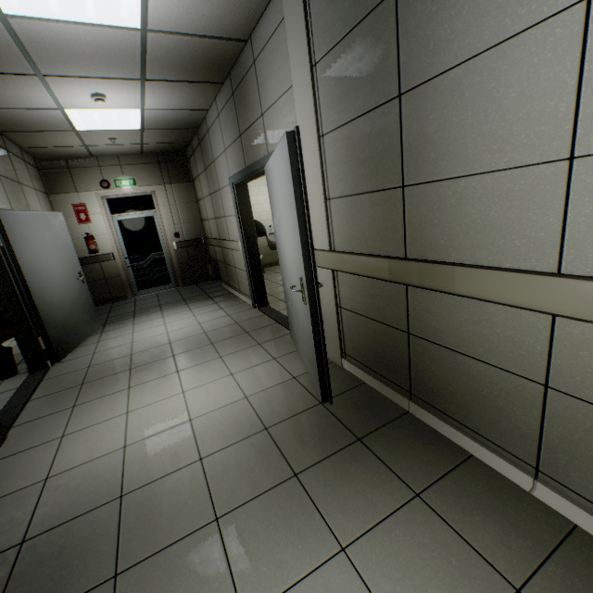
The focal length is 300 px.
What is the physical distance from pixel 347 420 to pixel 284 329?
202 cm

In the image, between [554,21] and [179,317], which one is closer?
[554,21]

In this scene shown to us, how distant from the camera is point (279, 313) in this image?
4727mm

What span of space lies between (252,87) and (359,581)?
4.12m

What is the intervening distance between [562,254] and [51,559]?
9.40 ft

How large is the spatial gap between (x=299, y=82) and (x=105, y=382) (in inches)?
143

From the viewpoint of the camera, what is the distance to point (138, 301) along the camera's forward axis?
7.04 metres

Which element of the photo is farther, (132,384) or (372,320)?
(132,384)

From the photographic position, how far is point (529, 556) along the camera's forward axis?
51.1 inches

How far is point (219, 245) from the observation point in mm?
6461

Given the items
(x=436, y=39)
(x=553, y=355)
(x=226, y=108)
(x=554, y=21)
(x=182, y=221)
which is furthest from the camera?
(x=182, y=221)

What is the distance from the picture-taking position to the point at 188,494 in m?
1.83

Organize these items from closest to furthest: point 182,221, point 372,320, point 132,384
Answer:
1. point 372,320
2. point 132,384
3. point 182,221

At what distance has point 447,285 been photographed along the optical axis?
166 cm

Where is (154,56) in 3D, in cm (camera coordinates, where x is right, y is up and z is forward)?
(-148, 250, 308)

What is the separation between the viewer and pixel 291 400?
2.58 meters

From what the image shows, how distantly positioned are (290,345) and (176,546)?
2.28m

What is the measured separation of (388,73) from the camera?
66.9 inches

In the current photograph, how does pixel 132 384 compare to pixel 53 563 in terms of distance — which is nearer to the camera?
pixel 53 563

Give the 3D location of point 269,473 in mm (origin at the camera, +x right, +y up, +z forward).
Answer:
(-175, -1131, 1899)

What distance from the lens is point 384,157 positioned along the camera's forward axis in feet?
6.17

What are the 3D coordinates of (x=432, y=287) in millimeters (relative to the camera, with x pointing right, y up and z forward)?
(800, 52, 1748)

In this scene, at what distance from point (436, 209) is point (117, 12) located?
2975mm
